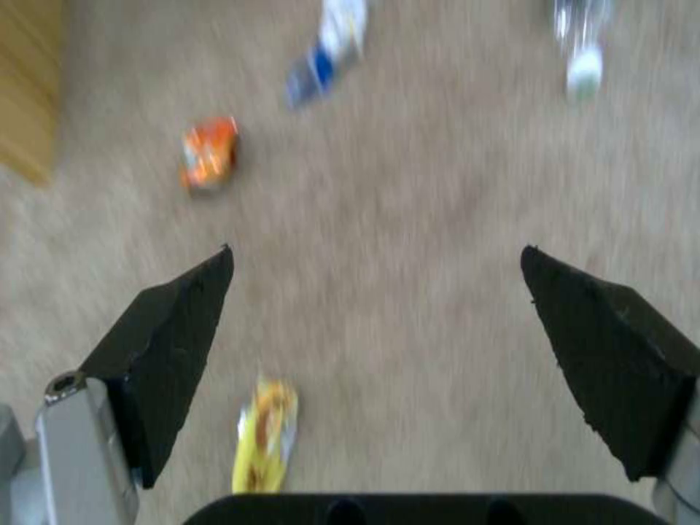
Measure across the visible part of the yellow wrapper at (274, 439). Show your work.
Real size: about 5.2 cm
Edges: (237, 432), (294, 443)
Size in pixels = sqrt((294 - 237)^2 + (443 - 432)^2) = 58 px
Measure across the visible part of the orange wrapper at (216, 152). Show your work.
Real size: about 6.6 cm
Edges: (183, 150), (236, 154)
Size in pixels = sqrt((236 - 183)^2 + (154 - 150)^2) = 53 px
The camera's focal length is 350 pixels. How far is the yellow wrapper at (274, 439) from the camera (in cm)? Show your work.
Distance = focal length * real size / size in pixels = 350 * 5.2 / 58 = 31.4 cm
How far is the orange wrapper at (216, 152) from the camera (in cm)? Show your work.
Distance = focal length * real size / size in pixels = 350 * 6.6 / 53 = 43.6 cm
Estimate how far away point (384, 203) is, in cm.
38.9
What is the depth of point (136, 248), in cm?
44.9
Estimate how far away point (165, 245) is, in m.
0.44
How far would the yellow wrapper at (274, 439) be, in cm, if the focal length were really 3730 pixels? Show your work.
Distance = focal length * real size / size in pixels = 3730 * 5.2 / 58 = 334.4 cm
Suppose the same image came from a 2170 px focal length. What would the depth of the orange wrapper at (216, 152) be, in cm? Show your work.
Distance = focal length * real size / size in pixels = 2170 * 6.6 / 53 = 270.2 cm
